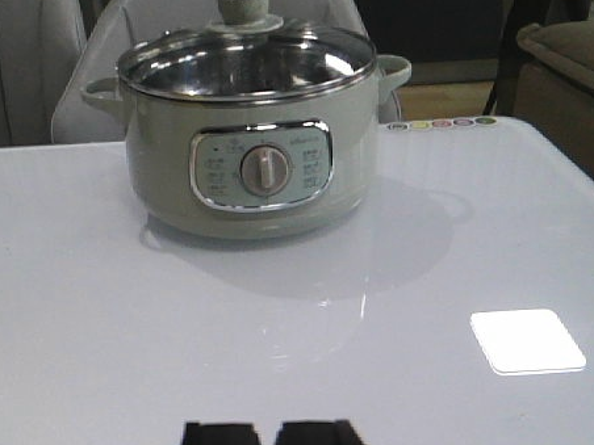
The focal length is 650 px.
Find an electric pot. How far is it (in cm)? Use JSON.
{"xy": [254, 133], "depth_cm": 51.7}
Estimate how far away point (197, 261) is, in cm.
58.3
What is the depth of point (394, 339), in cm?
47.8
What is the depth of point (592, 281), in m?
0.535
